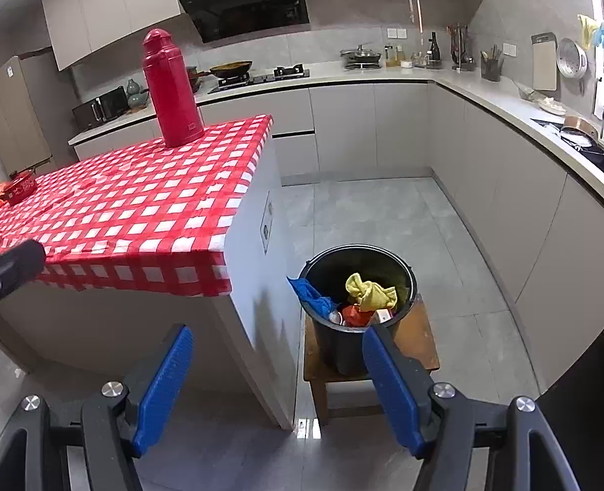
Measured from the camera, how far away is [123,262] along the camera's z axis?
0.445 metres

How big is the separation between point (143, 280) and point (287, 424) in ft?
2.526

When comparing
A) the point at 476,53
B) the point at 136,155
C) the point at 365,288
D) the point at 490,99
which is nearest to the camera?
the point at 365,288

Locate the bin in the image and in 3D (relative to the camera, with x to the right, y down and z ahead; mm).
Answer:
(355, 303), at (133, 142, 734)

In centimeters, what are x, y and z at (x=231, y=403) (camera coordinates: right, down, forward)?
(-27.1, 62.5, 106.4)

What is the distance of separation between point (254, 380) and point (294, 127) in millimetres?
1744

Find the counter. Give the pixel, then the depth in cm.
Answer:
(135,204), 57.3 cm

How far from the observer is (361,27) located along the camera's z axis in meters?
1.932

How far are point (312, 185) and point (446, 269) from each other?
3.954 feet

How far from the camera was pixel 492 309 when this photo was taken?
123.7cm

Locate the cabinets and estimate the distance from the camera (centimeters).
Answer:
(520,184), 100.7 centimeters

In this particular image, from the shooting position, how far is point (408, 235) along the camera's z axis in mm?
1726

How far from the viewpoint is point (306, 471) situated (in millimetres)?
834

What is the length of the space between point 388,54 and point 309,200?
133.6 centimetres

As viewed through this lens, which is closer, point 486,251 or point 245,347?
point 245,347

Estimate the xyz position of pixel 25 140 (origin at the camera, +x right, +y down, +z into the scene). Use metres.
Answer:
(-2.427, -0.961, 1.729)

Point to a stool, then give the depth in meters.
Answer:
(421, 342), 0.735 meters

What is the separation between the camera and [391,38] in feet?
6.441

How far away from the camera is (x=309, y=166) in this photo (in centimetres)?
220.8

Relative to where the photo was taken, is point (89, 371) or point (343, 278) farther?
point (89, 371)

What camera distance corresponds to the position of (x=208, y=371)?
1009 millimetres
